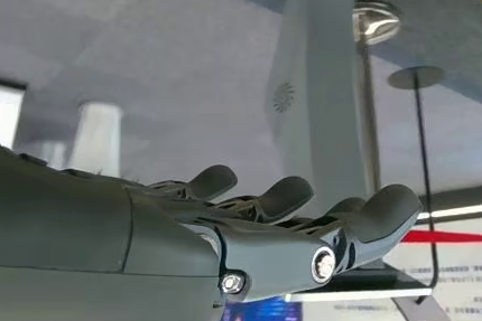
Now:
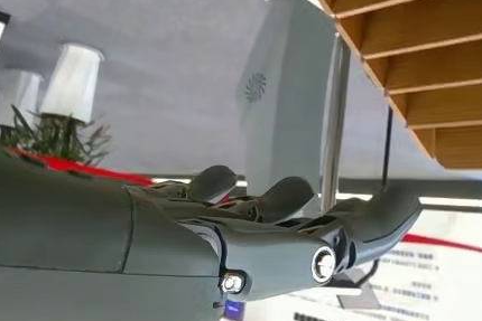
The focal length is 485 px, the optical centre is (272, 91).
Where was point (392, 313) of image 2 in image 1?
out of view
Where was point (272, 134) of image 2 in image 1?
[309, 139]
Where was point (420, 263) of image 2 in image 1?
[478, 276]
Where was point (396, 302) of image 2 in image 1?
out of view
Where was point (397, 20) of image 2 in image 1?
out of view
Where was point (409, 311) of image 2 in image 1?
out of view
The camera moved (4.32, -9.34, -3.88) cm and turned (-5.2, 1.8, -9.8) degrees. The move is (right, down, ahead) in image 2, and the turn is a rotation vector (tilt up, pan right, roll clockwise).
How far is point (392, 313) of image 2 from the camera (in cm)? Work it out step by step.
Same point in image 1: out of view, so can't triangulate
Estimated depth ≈ 523.6 cm
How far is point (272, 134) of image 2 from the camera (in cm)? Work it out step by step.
Same point in image 1: (309, 139)
Lens distortion: small
Without the rotation = (309, 139) rotated by (5.2, -1.8, 9.8) degrees = (289, 99)
Shift in y = 99 - 134 = -35 px
Pixels from centre = 99 - 91 = 8 px
Depth = (focal length · move down - pixels from centre · move ahead) / shift = (485 · (-9.34) - 8 · (-3.88)) / (-35) = (-4529.9 - (-31.04)) / (-35) = -4498.86 / (-35) = 128.5 cm
